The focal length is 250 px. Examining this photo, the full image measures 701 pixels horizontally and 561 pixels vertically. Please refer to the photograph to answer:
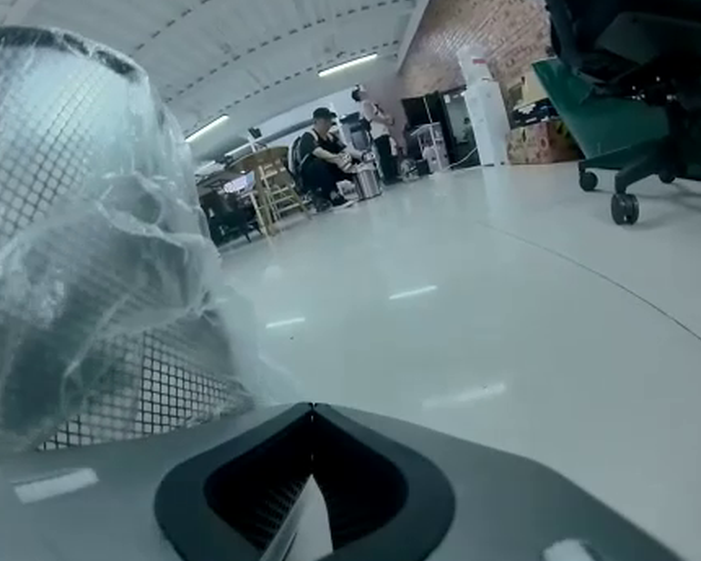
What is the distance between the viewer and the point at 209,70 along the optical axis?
115.14 inches

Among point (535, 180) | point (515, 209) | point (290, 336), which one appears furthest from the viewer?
point (535, 180)

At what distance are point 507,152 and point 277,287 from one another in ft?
7.870

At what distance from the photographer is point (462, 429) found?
169 mm

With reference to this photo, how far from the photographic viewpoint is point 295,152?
252.1 cm

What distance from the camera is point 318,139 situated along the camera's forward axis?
242.5 cm

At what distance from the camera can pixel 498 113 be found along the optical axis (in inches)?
79.84

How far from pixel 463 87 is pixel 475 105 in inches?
29.98

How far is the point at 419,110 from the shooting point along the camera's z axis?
3342mm

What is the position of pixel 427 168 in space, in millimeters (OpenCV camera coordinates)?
(1301, -1831, 3874)

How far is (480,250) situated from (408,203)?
98.2 cm

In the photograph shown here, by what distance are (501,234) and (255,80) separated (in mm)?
5399

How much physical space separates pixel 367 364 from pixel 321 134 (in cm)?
273.0

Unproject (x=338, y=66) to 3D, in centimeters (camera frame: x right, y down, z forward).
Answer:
(-10.5, -398.2, 378.8)

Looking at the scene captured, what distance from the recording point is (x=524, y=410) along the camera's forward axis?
16.4cm

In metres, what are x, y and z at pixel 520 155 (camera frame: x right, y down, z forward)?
(1.445, -1.037, 1.784)

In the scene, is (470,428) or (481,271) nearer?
(470,428)

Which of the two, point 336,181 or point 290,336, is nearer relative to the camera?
point 290,336

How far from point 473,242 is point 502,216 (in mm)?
218

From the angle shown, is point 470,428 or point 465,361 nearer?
point 470,428

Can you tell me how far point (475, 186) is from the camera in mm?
1283

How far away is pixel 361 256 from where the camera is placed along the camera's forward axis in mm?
654

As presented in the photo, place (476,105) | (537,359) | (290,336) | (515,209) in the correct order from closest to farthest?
(537,359), (290,336), (515,209), (476,105)
